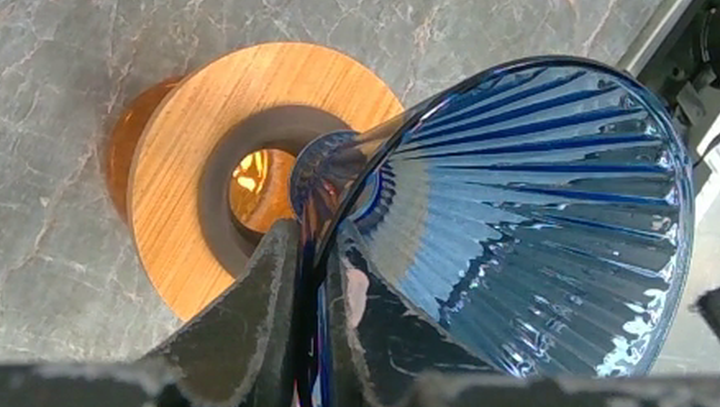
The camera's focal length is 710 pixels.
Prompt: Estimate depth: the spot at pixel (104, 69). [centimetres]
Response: 32.6 cm

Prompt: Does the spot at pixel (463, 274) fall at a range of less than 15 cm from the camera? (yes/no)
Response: no

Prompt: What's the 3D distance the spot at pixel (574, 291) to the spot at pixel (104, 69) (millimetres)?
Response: 244 mm

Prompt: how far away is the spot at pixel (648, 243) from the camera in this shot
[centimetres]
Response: 16.6 cm

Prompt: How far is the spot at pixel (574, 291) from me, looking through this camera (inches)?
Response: 7.0 in

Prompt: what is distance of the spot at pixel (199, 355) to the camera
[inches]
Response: 3.1 in

